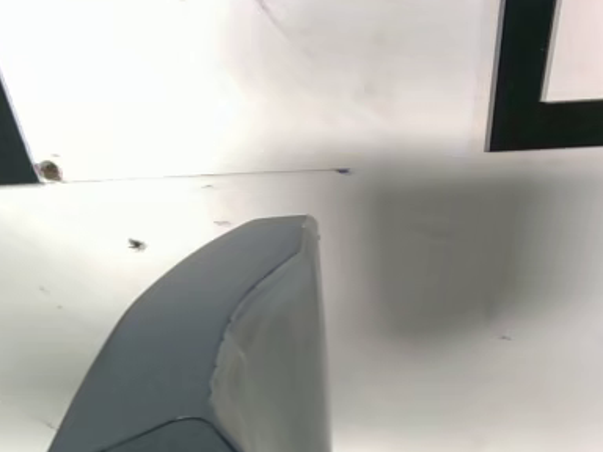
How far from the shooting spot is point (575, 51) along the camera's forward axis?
209mm

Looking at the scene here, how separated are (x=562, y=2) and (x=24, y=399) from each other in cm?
29.1

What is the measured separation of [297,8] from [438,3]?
45 millimetres

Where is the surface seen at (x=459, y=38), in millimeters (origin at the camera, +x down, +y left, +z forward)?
(-62, -52, 207)

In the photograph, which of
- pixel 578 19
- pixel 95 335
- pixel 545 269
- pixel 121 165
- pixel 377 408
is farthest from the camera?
pixel 377 408

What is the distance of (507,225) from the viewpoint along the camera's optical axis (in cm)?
24.4

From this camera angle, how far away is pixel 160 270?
257 millimetres

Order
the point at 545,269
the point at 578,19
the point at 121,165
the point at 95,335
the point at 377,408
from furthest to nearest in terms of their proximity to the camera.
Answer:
the point at 377,408
the point at 95,335
the point at 545,269
the point at 121,165
the point at 578,19

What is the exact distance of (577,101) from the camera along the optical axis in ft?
0.714

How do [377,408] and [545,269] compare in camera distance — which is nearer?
[545,269]

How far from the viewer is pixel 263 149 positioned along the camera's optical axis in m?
0.229

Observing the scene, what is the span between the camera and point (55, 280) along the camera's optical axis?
0.858 feet

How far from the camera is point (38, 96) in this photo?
0.220m

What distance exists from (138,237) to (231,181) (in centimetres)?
4.7

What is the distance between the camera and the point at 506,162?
230 millimetres

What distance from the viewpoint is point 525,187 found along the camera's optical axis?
0.235m

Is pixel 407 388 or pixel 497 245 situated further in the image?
pixel 407 388

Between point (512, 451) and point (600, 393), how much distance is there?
5.6cm

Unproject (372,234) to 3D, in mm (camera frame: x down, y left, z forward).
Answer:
(4, -29, 247)

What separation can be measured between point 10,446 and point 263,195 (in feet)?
0.684

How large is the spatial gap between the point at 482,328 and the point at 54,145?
19.3 centimetres

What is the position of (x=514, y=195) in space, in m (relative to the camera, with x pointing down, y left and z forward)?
(-0.012, -0.082, 0.237)

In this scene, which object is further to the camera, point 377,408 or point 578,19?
point 377,408
